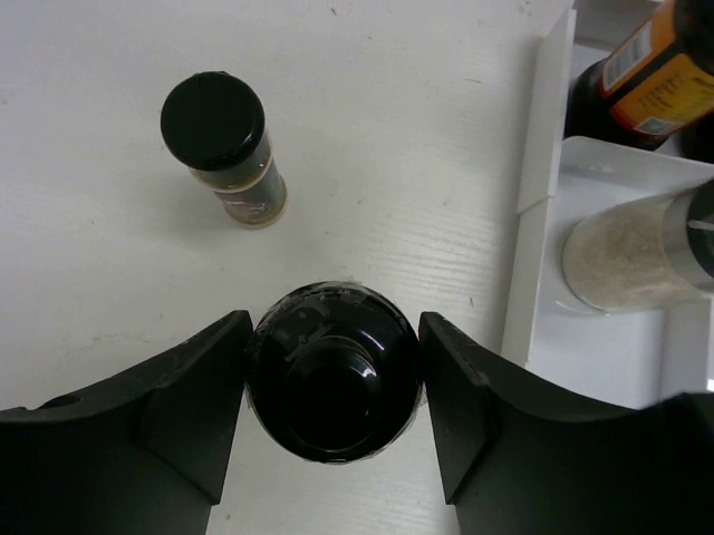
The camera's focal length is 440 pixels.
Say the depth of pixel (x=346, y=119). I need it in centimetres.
The camera is 28.3 cm from pixel (x=346, y=119).
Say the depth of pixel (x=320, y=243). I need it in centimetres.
The camera is 27.1 cm from pixel (x=320, y=243).
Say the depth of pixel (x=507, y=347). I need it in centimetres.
The camera is 25.5 cm from pixel (x=507, y=347).
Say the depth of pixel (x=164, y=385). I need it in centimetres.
The camera is 8.3 cm from pixel (x=164, y=385).
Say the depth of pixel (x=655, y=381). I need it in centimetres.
The camera is 26.4 cm from pixel (x=655, y=381).
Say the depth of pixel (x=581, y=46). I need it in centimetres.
The camera is 29.3 cm from pixel (x=581, y=46).
